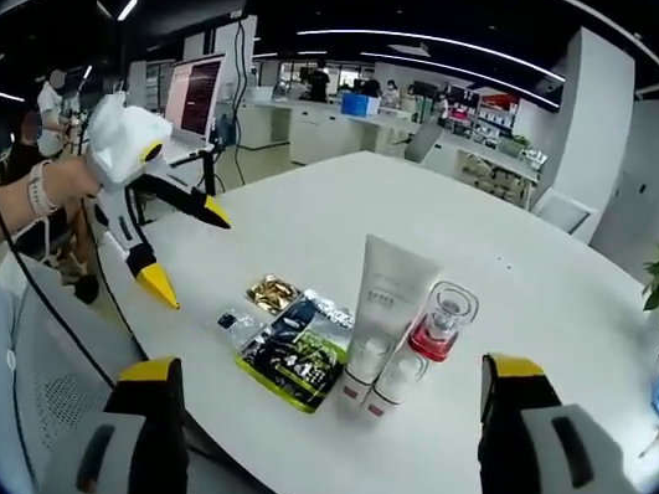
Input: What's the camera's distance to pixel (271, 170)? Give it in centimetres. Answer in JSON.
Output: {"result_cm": 299}
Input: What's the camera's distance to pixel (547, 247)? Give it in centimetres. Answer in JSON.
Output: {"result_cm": 63}
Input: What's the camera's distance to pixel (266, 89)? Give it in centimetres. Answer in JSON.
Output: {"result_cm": 329}
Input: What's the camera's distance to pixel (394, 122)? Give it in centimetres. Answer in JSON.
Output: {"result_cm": 267}
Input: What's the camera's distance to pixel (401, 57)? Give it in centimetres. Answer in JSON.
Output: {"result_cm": 459}
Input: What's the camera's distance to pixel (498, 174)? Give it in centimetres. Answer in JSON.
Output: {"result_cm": 349}
